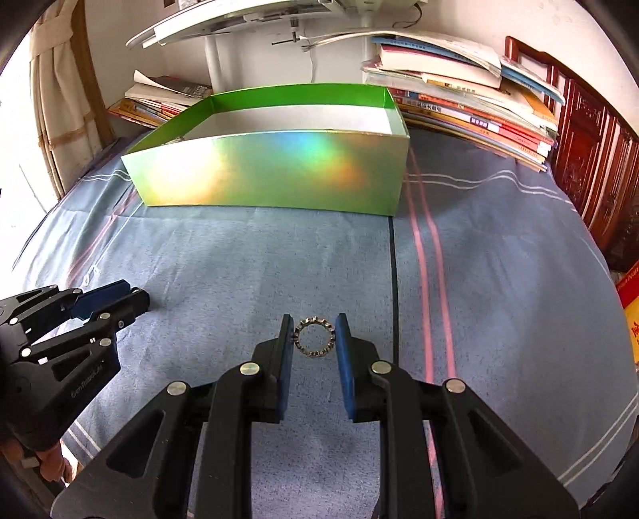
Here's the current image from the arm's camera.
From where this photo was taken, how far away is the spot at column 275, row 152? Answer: 6.6 inches or so.
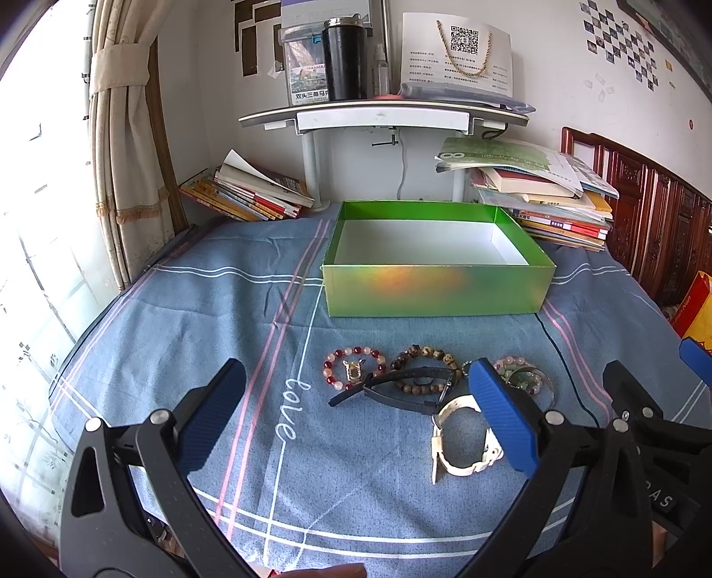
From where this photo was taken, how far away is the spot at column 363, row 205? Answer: 17.3 inches or so.
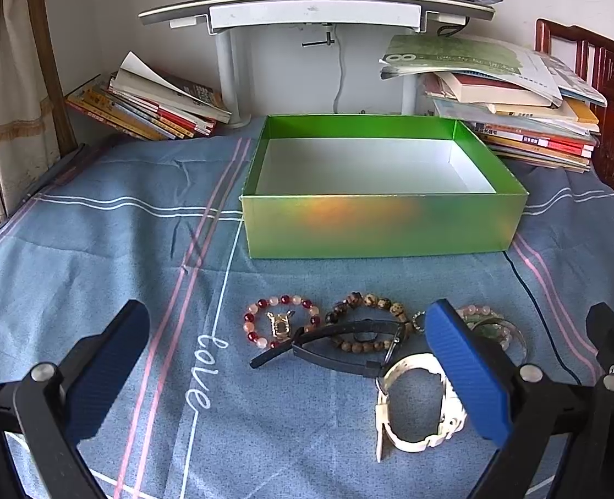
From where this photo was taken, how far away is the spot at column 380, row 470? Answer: 7.0 inches or so.
